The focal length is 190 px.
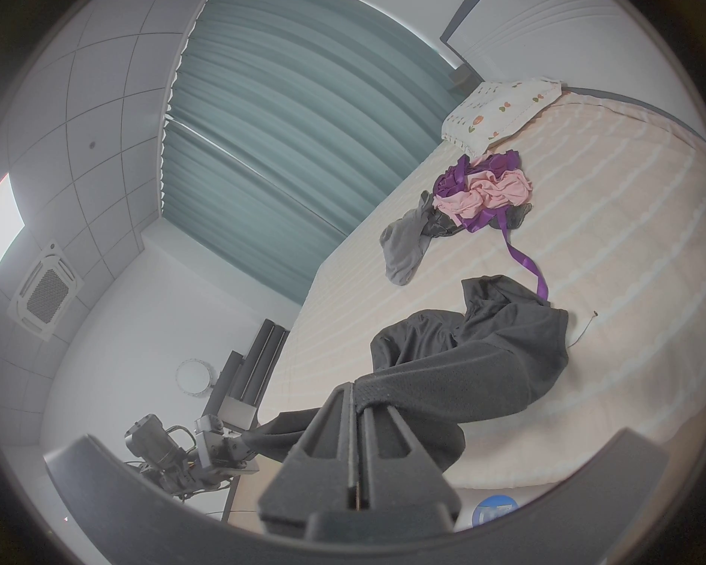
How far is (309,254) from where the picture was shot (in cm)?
230.3

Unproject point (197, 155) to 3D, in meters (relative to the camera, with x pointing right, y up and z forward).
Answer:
(-1.699, 1.387, 1.515)

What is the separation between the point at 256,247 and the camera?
7.773ft

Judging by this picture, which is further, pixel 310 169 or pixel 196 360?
pixel 196 360

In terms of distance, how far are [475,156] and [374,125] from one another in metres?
1.07

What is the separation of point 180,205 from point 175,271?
1.00m

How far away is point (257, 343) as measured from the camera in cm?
249.3

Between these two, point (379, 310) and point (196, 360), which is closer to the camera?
point (379, 310)

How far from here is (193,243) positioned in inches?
95.60

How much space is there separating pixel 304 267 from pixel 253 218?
2.870 feet

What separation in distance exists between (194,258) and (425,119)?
3263 mm

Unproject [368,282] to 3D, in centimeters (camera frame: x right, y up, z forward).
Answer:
(6.2, 0.1, 78.0)

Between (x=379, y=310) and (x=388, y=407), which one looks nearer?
(x=388, y=407)

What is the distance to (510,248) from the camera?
1.030 feet

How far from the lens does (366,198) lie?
168.5 centimetres

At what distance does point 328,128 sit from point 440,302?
62.54 inches

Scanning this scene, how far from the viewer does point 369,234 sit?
3.770 ft

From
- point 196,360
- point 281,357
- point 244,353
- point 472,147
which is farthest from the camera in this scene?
point 244,353

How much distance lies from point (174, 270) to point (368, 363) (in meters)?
3.35

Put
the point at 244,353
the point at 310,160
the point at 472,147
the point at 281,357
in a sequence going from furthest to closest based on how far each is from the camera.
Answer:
1. the point at 244,353
2. the point at 310,160
3. the point at 281,357
4. the point at 472,147

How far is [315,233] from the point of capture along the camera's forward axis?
6.804ft

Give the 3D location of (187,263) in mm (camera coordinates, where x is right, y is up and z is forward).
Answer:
(-2409, 273, 2274)

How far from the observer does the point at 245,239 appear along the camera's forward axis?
230.6 centimetres
